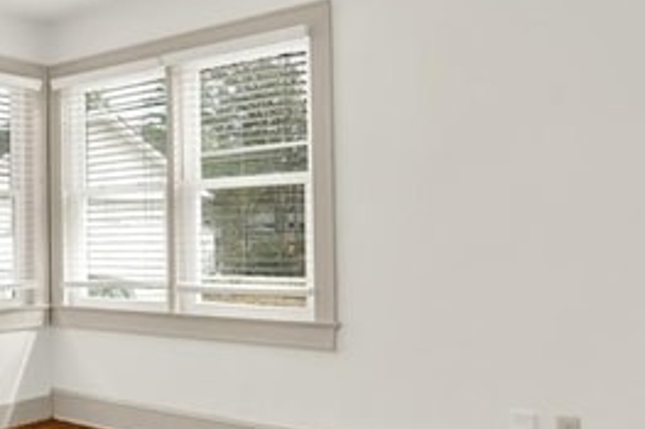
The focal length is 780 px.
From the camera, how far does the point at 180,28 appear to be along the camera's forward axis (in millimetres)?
4318

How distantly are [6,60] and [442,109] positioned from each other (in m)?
2.67

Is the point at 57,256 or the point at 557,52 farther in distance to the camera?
the point at 57,256

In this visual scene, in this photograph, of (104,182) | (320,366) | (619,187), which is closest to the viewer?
(619,187)

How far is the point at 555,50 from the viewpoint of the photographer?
3372 mm

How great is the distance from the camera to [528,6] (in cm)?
344

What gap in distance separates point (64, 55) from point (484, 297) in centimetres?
299

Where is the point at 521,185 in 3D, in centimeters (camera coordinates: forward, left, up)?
(342, -78, 11)

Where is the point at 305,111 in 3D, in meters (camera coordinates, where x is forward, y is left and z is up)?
(3.97, 0.11, 0.51)

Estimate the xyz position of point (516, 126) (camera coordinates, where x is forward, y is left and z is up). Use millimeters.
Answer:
(3434, -764, 355)

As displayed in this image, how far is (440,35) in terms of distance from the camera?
11.8 ft

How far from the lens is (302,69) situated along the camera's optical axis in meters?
4.00

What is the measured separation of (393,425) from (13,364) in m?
2.38

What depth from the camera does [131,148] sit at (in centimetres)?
458

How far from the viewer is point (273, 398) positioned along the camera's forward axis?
3953 mm

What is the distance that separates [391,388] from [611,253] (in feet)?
3.57

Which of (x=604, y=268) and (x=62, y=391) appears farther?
(x=62, y=391)

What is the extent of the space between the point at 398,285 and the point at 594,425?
957 mm

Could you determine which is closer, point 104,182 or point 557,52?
point 557,52

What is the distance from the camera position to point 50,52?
4.86 metres

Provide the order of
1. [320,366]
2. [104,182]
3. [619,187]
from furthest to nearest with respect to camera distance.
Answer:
[104,182] > [320,366] > [619,187]

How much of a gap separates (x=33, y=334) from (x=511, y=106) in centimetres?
310

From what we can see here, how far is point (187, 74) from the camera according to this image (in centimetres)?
435
